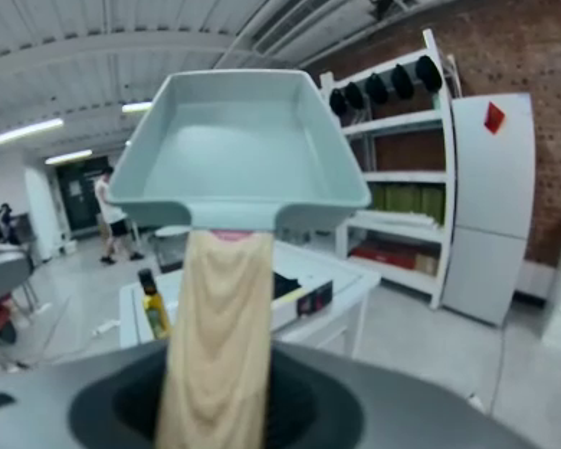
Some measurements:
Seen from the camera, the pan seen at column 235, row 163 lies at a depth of 17 cm.
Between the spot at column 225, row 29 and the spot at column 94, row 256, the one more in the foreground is the spot at column 225, row 29.
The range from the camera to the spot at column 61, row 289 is 205 cm.
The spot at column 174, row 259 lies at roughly 138 cm from the camera.
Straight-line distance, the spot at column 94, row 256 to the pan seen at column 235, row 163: 519 cm.
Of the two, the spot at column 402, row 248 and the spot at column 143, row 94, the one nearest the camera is the spot at column 402, row 248.
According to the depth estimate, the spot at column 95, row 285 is 228 cm from the camera.
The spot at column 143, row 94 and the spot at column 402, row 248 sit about 450 cm from each other.
